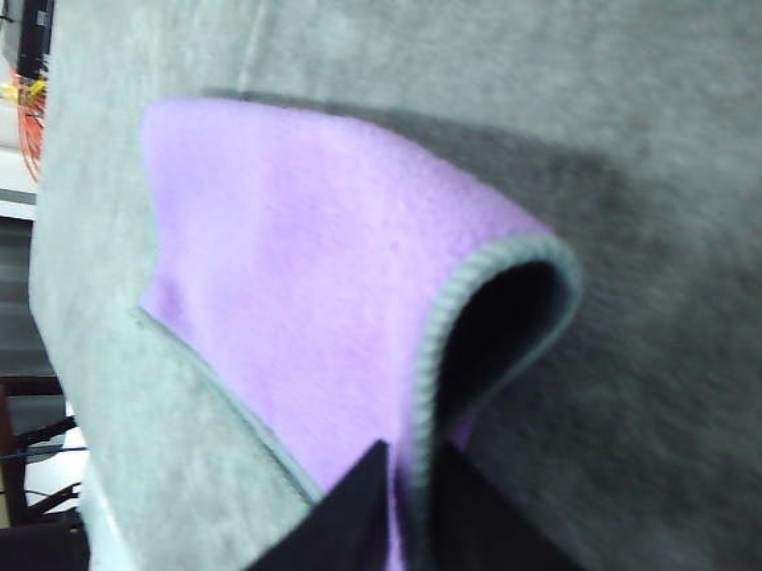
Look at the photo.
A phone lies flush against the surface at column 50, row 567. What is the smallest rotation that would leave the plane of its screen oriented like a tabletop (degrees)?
86 deg
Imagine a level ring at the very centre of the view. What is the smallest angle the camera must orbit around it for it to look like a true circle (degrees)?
54 deg
